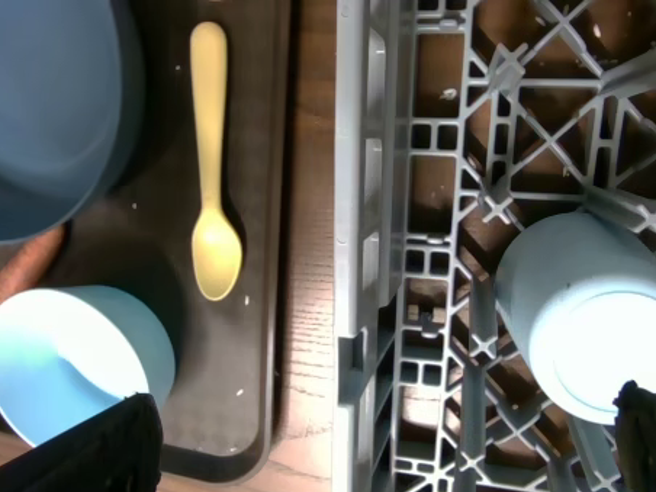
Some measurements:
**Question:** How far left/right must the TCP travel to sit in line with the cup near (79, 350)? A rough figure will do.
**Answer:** 216 mm left

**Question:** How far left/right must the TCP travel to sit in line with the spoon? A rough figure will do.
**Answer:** 100 mm left

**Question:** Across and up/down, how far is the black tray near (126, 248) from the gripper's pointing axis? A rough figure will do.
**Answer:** 168 mm left, 51 mm down

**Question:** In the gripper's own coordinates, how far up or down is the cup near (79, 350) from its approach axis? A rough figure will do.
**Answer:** 128 mm down

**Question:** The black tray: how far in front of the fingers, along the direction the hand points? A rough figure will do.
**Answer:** Roughly 212 mm

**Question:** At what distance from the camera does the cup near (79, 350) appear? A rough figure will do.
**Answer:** Roughly 336 mm

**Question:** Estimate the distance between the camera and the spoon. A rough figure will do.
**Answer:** Roughly 288 mm

